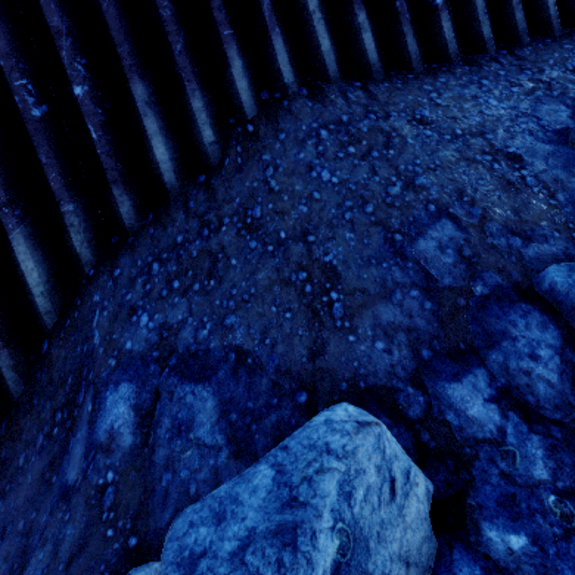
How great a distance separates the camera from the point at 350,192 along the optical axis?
4087 mm

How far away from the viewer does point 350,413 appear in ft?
8.24

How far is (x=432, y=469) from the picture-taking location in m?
2.82

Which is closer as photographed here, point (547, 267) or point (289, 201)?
point (547, 267)

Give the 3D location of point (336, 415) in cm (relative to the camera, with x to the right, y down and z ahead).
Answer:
(26, 64, 250)

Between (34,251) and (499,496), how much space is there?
14.1ft

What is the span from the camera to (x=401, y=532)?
232 centimetres

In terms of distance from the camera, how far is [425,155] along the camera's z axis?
415cm

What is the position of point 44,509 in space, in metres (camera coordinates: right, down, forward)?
(-1.88, 1.71, 3.96)

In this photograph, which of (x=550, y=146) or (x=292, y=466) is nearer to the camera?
(x=292, y=466)

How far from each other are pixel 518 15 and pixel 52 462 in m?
6.76

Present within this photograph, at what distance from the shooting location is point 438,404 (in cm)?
302

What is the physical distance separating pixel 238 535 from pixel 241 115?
12.8 ft

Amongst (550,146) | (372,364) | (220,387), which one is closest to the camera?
(372,364)

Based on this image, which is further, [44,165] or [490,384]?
[44,165]

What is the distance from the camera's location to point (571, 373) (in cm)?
292

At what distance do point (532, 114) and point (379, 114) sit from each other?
57.7 inches

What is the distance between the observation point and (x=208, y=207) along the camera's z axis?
4.50 metres

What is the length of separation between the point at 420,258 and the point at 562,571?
203cm

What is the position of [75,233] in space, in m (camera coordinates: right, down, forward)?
(-2.02, -0.54, 4.59)

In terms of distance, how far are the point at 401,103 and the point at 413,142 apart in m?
0.65

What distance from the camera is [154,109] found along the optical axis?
4.57m

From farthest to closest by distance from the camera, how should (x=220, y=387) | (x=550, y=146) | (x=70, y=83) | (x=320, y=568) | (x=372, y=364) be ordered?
(x=70, y=83) → (x=550, y=146) → (x=220, y=387) → (x=372, y=364) → (x=320, y=568)
